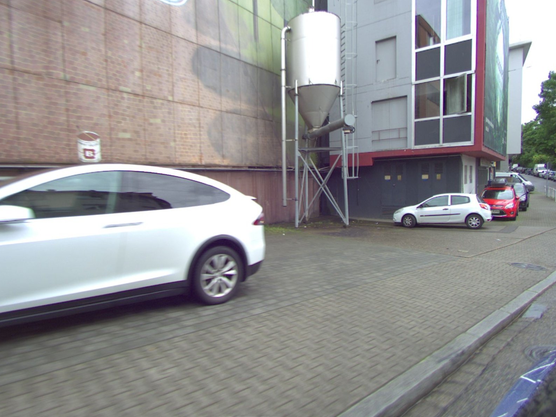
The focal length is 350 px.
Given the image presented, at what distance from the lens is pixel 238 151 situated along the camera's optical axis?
15455 mm

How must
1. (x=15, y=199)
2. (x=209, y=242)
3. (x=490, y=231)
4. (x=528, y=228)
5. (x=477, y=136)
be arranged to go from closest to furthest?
(x=15, y=199), (x=209, y=242), (x=490, y=231), (x=528, y=228), (x=477, y=136)

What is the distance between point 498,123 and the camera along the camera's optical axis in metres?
20.4

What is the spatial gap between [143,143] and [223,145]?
12.7ft

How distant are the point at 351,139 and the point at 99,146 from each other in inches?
528

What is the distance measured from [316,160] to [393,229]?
301 inches

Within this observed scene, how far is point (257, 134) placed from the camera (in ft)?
54.4

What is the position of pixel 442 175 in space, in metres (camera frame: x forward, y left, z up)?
(18.01, -8.22, 1.62)

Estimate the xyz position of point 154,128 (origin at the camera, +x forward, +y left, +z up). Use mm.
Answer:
(11823, 4327, 2685)

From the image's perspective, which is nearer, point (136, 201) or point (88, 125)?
point (136, 201)

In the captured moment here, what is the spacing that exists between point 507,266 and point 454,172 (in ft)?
37.5

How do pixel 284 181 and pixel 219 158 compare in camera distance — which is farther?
pixel 284 181

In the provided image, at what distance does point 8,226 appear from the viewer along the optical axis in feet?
9.28

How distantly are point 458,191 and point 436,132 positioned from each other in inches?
125

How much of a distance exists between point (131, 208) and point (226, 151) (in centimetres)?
1152

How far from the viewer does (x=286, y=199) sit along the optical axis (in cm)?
1617

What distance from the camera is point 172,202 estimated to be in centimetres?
399

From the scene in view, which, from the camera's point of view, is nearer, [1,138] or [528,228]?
[1,138]

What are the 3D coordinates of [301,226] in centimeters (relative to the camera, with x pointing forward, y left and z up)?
(1599, -103, -81)

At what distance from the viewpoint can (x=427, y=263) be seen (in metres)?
7.32

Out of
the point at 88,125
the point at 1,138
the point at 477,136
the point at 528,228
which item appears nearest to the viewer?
the point at 1,138

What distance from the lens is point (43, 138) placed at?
895 centimetres

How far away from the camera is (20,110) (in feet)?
27.9
